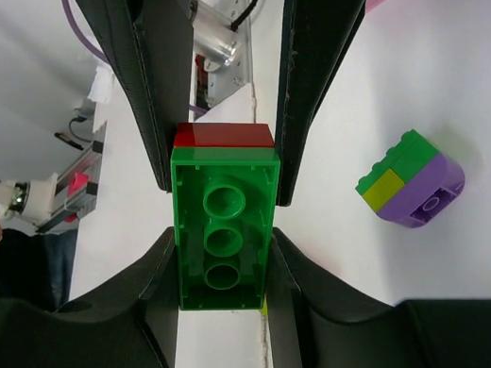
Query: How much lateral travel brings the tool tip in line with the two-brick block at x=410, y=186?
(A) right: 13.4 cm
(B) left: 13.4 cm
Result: (A)
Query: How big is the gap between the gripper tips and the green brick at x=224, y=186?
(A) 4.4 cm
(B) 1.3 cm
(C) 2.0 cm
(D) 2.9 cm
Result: (A)
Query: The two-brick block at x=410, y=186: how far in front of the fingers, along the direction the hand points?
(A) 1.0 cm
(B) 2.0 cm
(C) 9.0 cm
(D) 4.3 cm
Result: (C)
